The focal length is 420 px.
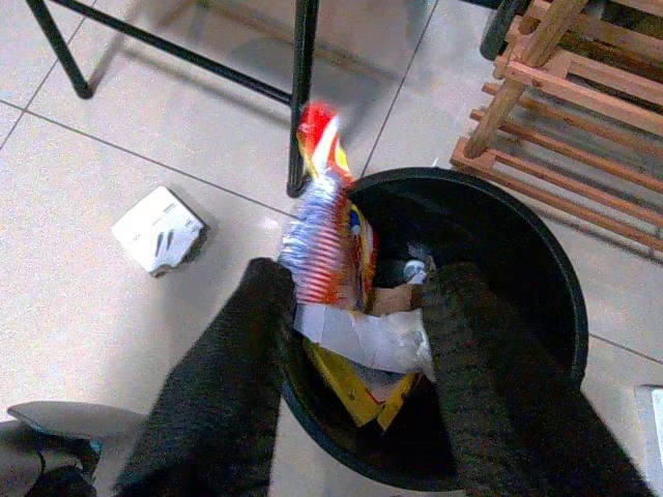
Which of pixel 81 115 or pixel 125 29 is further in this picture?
pixel 81 115

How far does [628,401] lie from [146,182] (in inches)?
29.36

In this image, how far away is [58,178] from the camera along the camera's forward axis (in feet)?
2.153

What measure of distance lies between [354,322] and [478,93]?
44.8cm

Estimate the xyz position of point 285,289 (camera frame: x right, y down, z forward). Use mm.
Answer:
(-10, 10, 91)

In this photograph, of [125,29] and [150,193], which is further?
[150,193]

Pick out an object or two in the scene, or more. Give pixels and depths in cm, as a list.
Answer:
- yellow wrapper [348,387]: 42.0 cm

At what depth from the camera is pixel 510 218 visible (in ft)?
1.163

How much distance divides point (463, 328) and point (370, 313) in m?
0.376

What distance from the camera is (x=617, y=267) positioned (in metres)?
0.585

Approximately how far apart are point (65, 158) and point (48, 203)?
0.077m

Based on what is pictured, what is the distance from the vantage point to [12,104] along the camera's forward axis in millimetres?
694

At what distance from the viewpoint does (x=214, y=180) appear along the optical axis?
638mm

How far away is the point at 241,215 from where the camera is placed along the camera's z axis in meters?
0.624

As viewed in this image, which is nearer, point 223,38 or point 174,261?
point 174,261

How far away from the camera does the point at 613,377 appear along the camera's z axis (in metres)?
0.551

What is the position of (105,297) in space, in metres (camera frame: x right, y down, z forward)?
(-0.329, 0.078, 0.605)

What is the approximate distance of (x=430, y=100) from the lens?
66.2 centimetres
